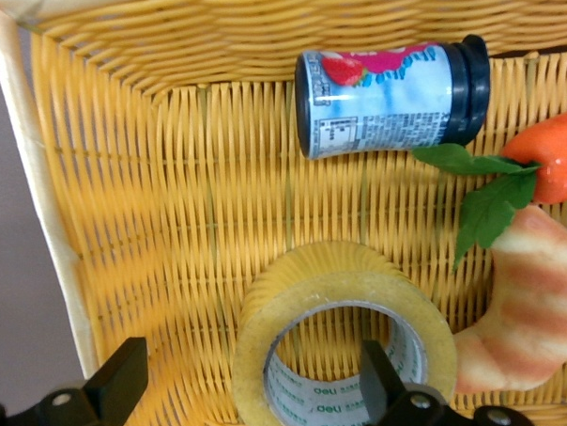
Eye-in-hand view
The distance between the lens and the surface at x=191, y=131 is 7.7 inches.
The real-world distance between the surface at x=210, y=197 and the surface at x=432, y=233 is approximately 5.1 inches.
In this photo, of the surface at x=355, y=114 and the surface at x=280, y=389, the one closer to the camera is the surface at x=355, y=114.
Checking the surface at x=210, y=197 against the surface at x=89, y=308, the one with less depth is the surface at x=89, y=308.
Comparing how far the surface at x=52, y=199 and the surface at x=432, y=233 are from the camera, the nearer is the surface at x=52, y=199.
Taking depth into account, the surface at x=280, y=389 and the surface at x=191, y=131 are 5.9 inches apart.
